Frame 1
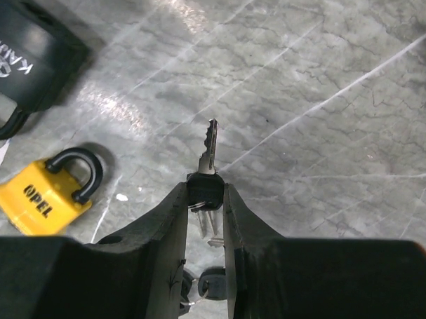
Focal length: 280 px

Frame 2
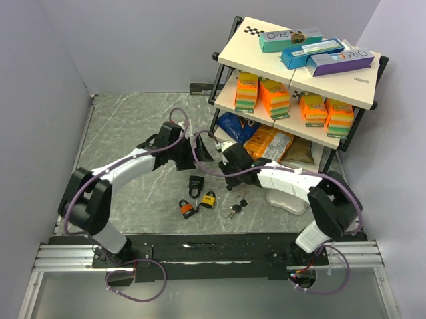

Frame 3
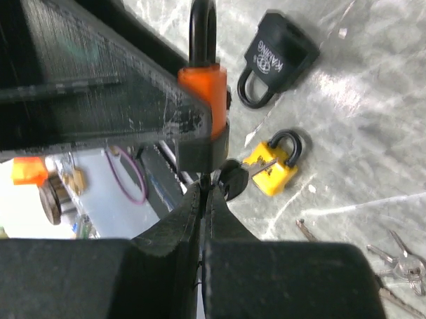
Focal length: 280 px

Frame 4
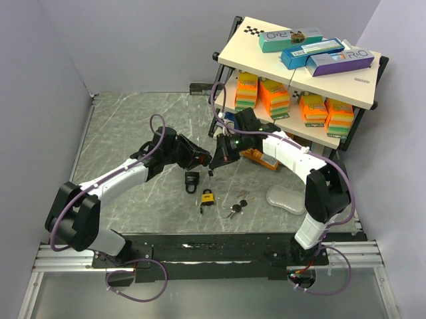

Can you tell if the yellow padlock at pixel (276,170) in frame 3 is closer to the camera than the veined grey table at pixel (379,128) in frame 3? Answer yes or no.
No.
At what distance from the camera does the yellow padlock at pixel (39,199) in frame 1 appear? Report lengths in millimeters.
169 mm.
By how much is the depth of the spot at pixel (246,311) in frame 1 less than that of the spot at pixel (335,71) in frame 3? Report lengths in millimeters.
161 mm.
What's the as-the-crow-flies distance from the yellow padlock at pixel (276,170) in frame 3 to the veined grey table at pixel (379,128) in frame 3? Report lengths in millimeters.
94 mm.
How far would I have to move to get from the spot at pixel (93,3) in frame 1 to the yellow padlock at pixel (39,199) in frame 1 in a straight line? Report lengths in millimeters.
122 mm.
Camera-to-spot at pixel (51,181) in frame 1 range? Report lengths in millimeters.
170 mm.
